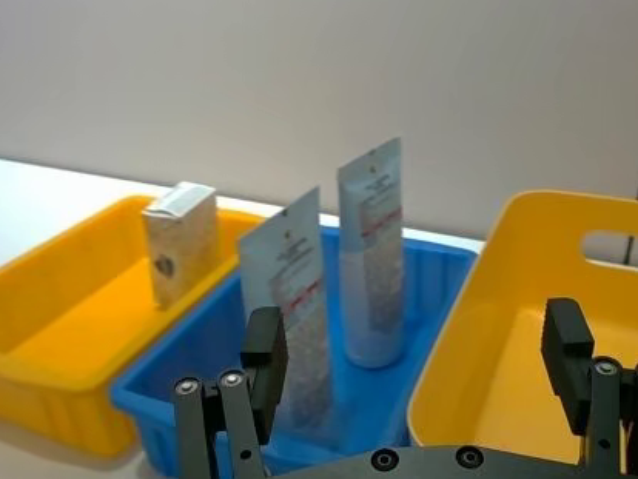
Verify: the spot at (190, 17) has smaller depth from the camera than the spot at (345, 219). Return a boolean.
False
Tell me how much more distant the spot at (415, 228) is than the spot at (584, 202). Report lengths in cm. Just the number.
23.5
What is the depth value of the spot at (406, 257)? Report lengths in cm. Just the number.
48.9
